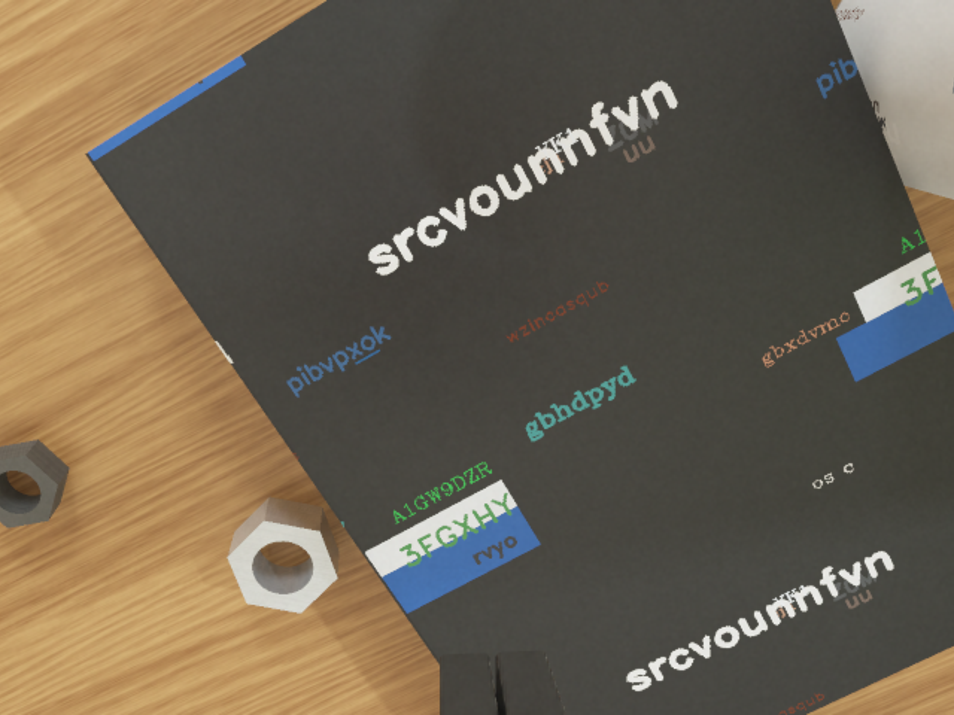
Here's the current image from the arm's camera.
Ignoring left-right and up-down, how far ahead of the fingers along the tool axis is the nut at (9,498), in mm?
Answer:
111 mm along the approach axis.
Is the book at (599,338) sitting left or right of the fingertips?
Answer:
Confirmed: right.
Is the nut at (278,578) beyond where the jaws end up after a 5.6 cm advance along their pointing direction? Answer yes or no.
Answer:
Yes.
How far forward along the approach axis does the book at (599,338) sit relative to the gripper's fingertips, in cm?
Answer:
I'd say 8.7 cm.
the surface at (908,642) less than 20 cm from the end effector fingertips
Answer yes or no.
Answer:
Yes.
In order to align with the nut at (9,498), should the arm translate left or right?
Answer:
The nut at (9,498)? left.
